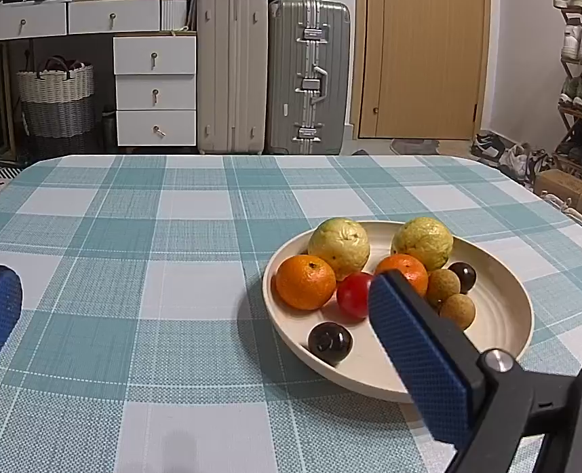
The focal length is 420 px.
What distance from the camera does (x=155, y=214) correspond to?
0.401 meters

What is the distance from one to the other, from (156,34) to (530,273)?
5.204ft

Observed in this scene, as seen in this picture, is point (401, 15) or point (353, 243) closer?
point (353, 243)

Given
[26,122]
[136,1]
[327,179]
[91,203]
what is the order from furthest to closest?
[26,122], [136,1], [327,179], [91,203]

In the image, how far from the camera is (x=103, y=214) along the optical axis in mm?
385

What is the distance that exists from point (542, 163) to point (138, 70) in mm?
1925

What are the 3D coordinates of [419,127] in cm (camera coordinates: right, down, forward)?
(80.9, -62.4, 242.9)

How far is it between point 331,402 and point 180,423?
81mm

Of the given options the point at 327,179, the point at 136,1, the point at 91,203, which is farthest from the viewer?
the point at 136,1

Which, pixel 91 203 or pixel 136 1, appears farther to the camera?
pixel 136 1

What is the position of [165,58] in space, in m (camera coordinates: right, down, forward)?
(-0.488, -0.705, 1.503)

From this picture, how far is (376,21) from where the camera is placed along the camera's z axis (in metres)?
2.064

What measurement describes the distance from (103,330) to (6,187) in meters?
0.286

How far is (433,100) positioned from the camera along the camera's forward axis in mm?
2361

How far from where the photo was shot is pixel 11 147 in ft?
5.230

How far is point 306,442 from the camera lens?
0.651 feet

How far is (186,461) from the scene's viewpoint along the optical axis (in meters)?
0.179

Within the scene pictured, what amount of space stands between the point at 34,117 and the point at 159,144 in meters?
0.567

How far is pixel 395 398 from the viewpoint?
0.203 metres

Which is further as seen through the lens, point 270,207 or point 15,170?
point 15,170

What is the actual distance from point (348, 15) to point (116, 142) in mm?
1132

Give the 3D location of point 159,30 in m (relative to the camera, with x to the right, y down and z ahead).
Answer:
(-0.510, -0.818, 1.459)

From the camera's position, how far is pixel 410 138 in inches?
96.30
